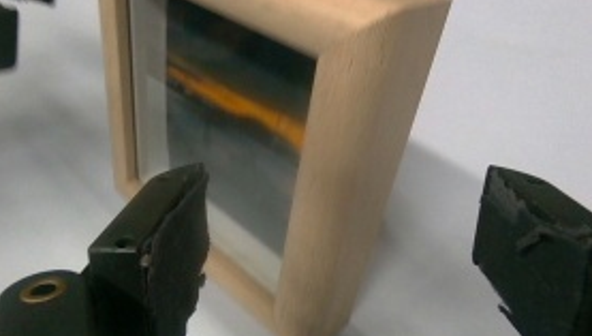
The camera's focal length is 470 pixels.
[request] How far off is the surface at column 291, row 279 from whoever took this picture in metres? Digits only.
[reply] 0.147
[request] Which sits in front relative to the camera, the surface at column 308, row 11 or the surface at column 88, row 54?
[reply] surface at column 308, row 11
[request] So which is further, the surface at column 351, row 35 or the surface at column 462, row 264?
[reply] surface at column 462, row 264
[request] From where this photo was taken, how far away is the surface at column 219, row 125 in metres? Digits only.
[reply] 0.162
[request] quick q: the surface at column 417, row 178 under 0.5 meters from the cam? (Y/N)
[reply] Y
